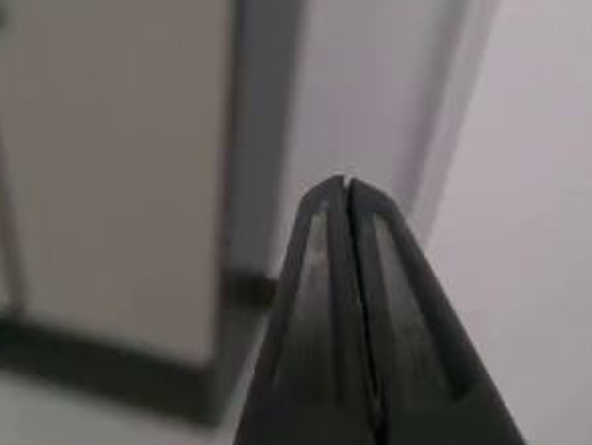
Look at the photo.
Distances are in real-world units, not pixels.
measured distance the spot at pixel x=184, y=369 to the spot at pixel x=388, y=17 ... 0.507 meters
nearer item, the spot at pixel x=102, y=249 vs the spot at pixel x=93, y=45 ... the spot at pixel x=93, y=45
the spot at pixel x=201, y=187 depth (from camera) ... 0.618 meters
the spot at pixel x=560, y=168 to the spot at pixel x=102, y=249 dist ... 0.450 meters
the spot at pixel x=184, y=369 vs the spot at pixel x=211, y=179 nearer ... the spot at pixel x=211, y=179
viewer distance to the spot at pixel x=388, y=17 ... 0.755 meters
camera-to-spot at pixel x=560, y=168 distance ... 0.530 meters
